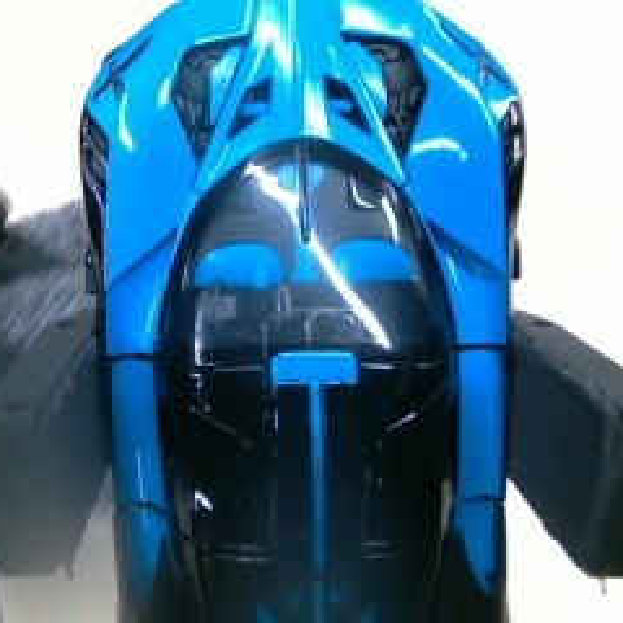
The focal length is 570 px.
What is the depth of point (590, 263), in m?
0.206
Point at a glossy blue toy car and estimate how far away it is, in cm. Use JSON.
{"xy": [305, 136], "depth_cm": 7.5}
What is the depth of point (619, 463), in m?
0.063
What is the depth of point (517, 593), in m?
0.174
